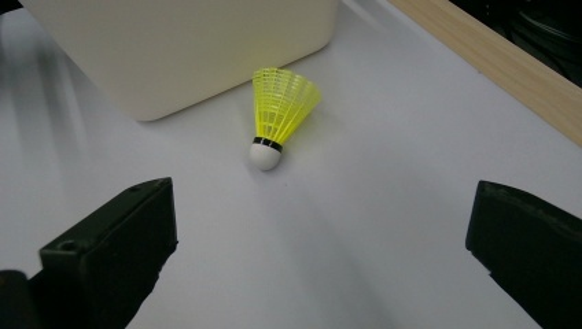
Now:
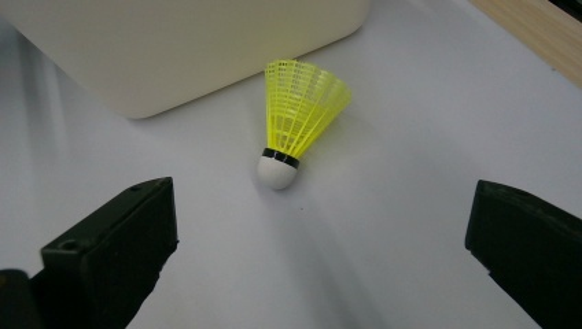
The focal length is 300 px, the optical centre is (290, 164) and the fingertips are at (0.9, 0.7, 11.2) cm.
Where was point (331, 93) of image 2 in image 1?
[304, 92]
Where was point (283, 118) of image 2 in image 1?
[268, 113]
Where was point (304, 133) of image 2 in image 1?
[284, 124]
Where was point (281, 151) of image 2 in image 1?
[267, 138]
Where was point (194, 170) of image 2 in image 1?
[196, 163]
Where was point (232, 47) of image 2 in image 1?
[226, 60]
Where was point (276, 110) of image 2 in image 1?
[262, 107]
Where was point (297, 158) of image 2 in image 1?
[280, 144]
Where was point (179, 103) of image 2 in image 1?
[181, 108]
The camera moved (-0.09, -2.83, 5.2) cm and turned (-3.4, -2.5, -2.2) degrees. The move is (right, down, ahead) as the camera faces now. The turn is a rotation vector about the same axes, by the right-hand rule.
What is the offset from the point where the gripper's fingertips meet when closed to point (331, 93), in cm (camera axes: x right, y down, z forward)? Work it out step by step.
Same point in image 1: (304, 92)
Lens distortion: small
Corrected for the turn = (304, 92) rotated by (3.4, 2.5, 2.2) degrees = (321, 73)
Shift in y = 73 - 93 = -20 px
Pixels from centre = 73 - 164 = -91 px
Depth = (focal length * move down - pixels from centre * move ahead) / shift = (300 * (-2.83) - (-91) * 5.2) / (-20) = (-849 - (-473.2)) / (-20) = -375.8 / (-20) = 18.8 cm
Right of the camera = (x - centre x) * depth / focal length = (331 - 290) * 18.8 / 300 = 2.6 cm
Down from the camera = (y - centre y) * depth / focal length = (93 - 164) * 18.8 / 300 = -4.4 cm
From the fingertips = (right, down, depth) - fingertips = (2.6, -4.4, 18.8) - (0.9, 0.7, 11.2) = (1.7, -5.1, 7.6) cm
If I closed now, would that point be between the fingertips? no
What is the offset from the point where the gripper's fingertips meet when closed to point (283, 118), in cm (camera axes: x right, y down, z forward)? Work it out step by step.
Same point in image 1: (268, 113)
Lens distortion: small
Corrected for the turn = (268, 113) rotated by (3.4, 2.5, 2.2) degrees = (283, 94)
Shift in y = 94 - 118 = -24 px
Pixels from centre = 94 - 164 = -70 px
Depth = (focal length * move down - pixels from centre * move ahead) / shift = (300 * (-2.83) - (-70) * 5.2) / (-24) = (-849 - (-364)) / (-24) = -485 / (-24) = 20.2 cm
Right of the camera = (x - centre x) * depth / focal length = (283 - 290) * 20.2 / 300 = -0.5 cm
Down from the camera = (y - centre y) * depth / focal length = (118 - 164) * 20.2 / 300 = -3.1 cm
From the fingertips = (right, down, depth) - fingertips = (-0.5, -3.1, 20.2) - (0.9, 0.7, 11.2) = (-1.4, -3.8, 9.0) cm
If I closed now, would that point be between the fingertips? no
